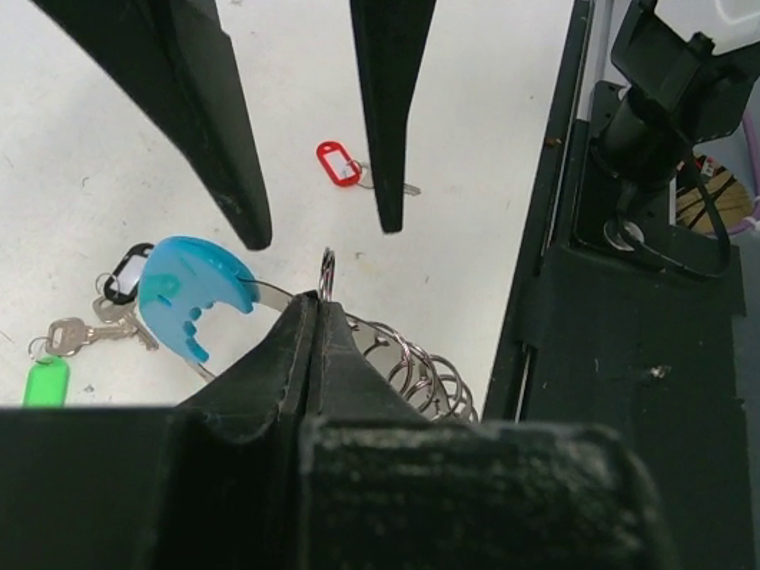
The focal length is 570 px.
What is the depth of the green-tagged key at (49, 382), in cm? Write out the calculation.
Actual size ≈ 2.3 cm
Opposite edges: (28, 379), (68, 386)
Size in pixels = √((68 - 28)² + (386 - 379)²) = 41 px
Distance = focal length × actual size / size in pixels = 570 × 2.3 / 41 = 32.0 cm
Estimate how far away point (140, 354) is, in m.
0.343
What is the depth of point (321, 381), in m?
0.090
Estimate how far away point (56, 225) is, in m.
0.390
